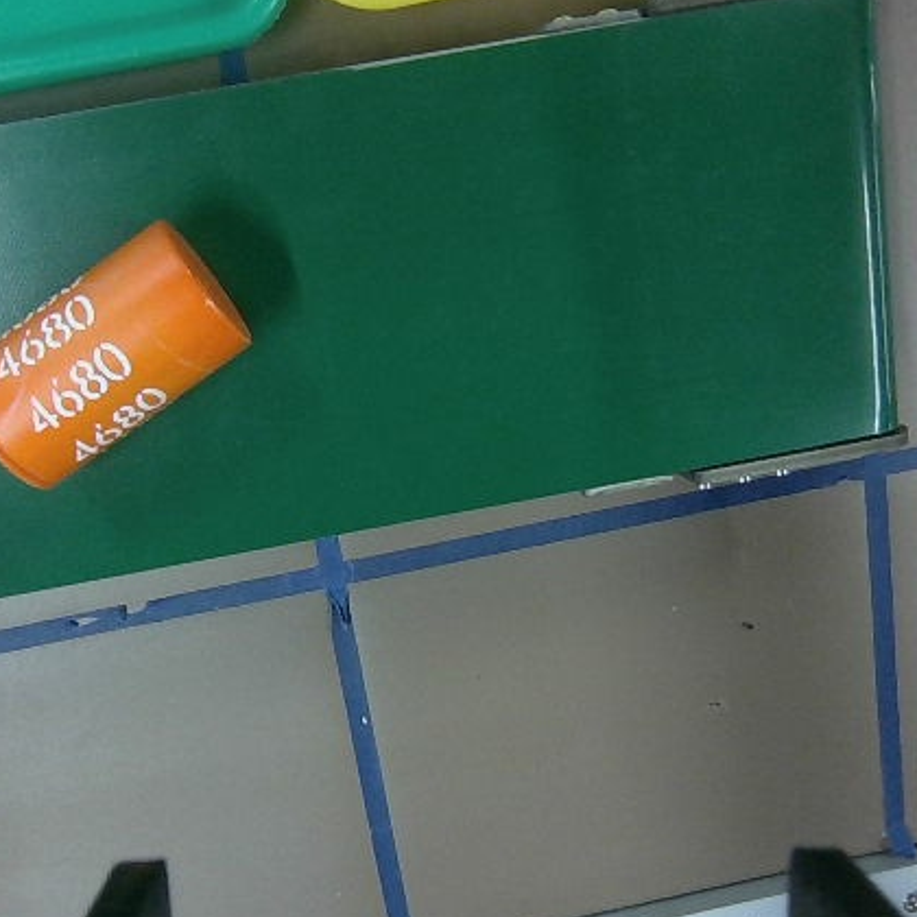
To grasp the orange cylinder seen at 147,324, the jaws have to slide left.
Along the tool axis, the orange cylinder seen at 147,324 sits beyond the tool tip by 15.4 cm.
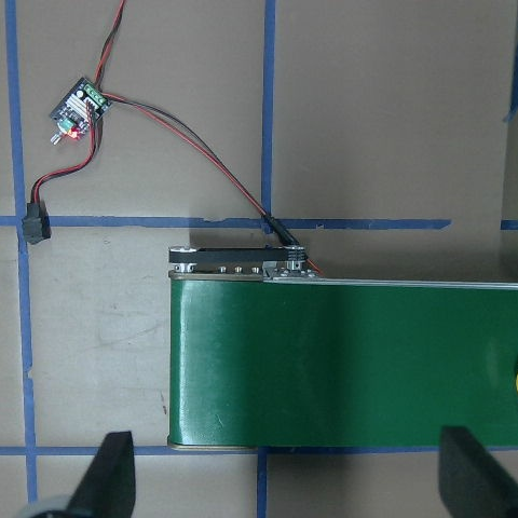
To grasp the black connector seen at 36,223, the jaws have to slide left.
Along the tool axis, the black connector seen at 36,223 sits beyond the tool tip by 31.8 cm.
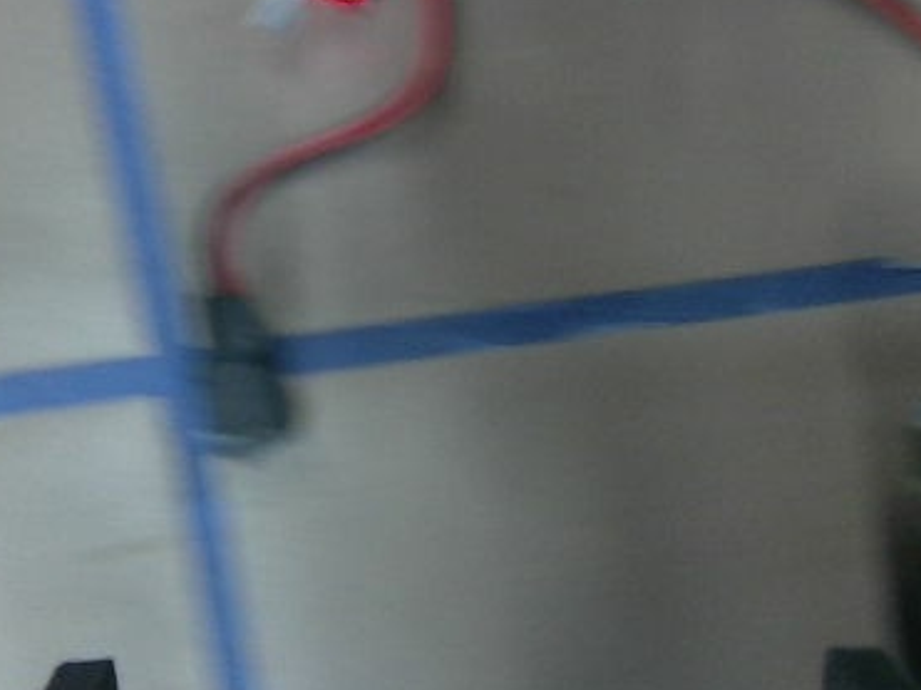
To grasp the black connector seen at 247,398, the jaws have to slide left.
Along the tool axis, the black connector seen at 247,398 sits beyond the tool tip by 11.6 cm.
